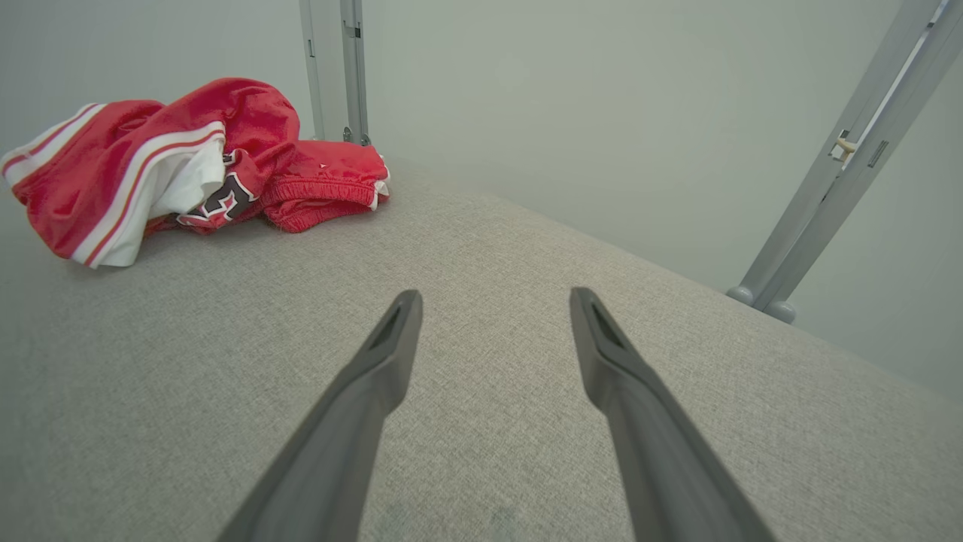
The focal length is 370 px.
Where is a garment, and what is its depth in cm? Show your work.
Pixel: (145, 166)
Endpoints: (180, 99), (206, 232)
Span in pixels = √((206 - 180)² + (232 - 99)²) = 136 px
Real span ≈ 10.9 cm
Distance = focal length × real span / span in pixels = 370 × 10.9 / 136 = 29.7 cm
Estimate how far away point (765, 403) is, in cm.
23.5
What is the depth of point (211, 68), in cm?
70.6
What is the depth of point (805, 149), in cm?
50.1
